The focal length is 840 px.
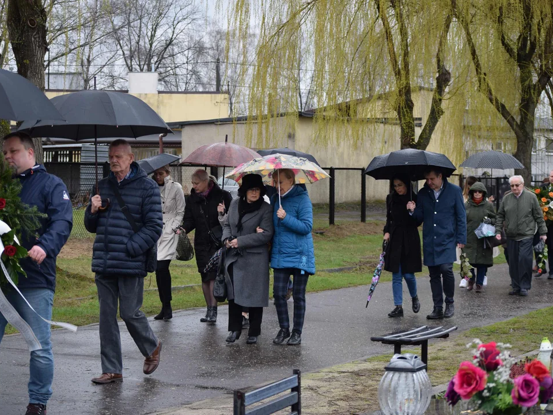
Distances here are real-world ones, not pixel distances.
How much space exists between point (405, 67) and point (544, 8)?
3.72 metres

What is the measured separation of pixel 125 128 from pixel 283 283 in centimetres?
232

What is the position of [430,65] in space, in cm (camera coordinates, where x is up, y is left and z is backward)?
(290, -313, -1723)

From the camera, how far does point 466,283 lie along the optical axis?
14.0m

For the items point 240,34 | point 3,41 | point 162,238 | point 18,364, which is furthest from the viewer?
point 240,34

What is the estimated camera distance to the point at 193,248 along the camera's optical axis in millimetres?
11167

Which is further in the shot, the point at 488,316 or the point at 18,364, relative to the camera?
the point at 488,316

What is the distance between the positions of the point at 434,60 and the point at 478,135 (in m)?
8.97

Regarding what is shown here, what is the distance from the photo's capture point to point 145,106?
740 cm

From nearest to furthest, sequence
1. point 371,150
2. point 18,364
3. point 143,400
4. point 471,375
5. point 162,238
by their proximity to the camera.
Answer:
point 471,375, point 143,400, point 18,364, point 162,238, point 371,150

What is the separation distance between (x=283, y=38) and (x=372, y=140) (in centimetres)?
347

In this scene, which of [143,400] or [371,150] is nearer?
[143,400]

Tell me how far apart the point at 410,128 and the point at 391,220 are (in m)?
6.43

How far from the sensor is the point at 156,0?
5778 centimetres

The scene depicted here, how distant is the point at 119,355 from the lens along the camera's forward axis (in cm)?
712

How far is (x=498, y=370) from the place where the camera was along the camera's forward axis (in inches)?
143

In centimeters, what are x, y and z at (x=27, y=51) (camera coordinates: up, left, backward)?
(223, 356, -1201)

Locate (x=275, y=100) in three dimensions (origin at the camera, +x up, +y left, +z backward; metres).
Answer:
(2.42, 0.03, -19.05)

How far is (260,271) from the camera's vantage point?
8.83 metres

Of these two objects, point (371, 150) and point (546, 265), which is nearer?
point (546, 265)

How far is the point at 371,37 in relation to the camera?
1706 centimetres

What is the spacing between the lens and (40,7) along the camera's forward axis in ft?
38.9

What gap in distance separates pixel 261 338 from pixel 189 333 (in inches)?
32.8
